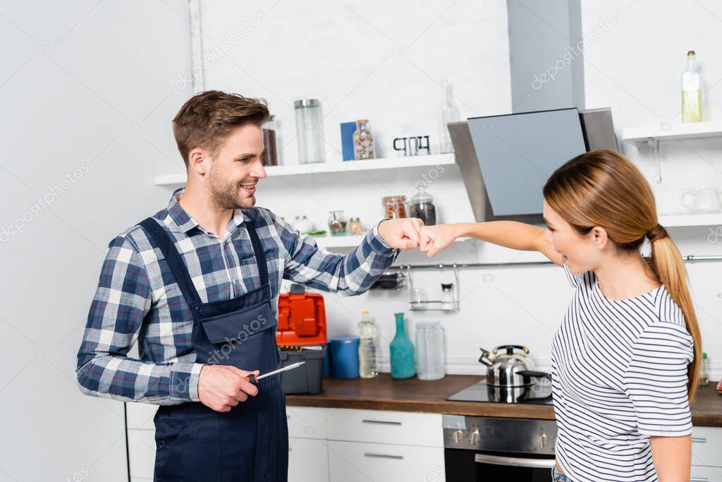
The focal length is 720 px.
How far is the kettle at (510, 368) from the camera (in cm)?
273.0
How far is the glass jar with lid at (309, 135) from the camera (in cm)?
314.6
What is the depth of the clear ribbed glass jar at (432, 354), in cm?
301.4
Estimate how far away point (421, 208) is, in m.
2.95
